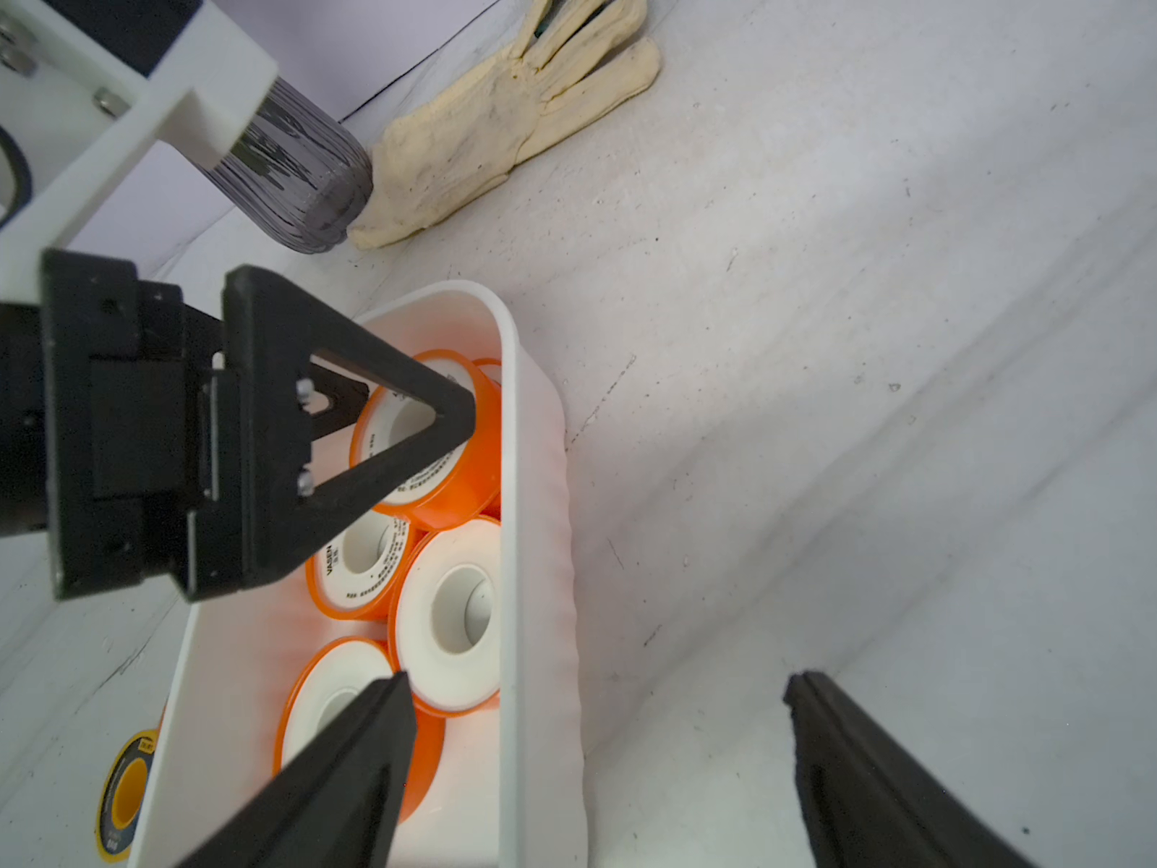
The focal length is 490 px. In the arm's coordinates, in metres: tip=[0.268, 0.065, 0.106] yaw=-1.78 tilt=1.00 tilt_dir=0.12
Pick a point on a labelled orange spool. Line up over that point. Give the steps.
Labelled orange spool: pixel (453, 490)
Where the gripper would land: (714, 695)
Gap right in the picture ≈ -0.084 m
Gap up in the picture ≈ 0.067 m
Picture right, in the arm's axes = (cos(yaw), sin(yaw)) = (cos(-1.78), sin(-1.78)) = (-0.208, -0.978)
Picture up, in the arm's axes = (-sin(yaw), cos(yaw)) = (0.978, -0.208)
Move = gap right · picture right + gap up · picture up = -0.084 · (-0.208, -0.978) + 0.067 · (0.978, -0.208) = (0.083, 0.068) m
New position = tip + move = (0.268, 0.065) + (0.083, 0.068) = (0.351, 0.133) m
Distance to move = √(0.083² + 0.068²) = 0.107 m
Lined up already (within 0.02 m)? 0.107 ≥ 0.02, so no
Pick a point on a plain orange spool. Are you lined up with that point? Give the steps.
Plain orange spool: pixel (434, 730)
Where the gripper would land: (714, 695)
Gap right in the picture ≈ -0.117 m
Gap up in the picture ≈ -0.014 m
Picture right, in the arm's axes = (cos(yaw), sin(yaw)) = (cos(-1.78), sin(-1.78)) = (-0.208, -0.978)
Picture up, in the arm's axes = (-sin(yaw), cos(yaw)) = (0.978, -0.208)
Move = gap right · picture right + gap up · picture up = -0.117 · (-0.208, -0.978) + (-0.014) · (0.978, -0.208) = (0.011, 0.117) m
New position = tip + move = (0.268, 0.065) + (0.011, 0.117) = (0.279, 0.182) m
Distance to move = √(0.011² + 0.117²) = 0.118 m
Lined up (within 0.02 m)? 0.118 ≥ 0.02, so no
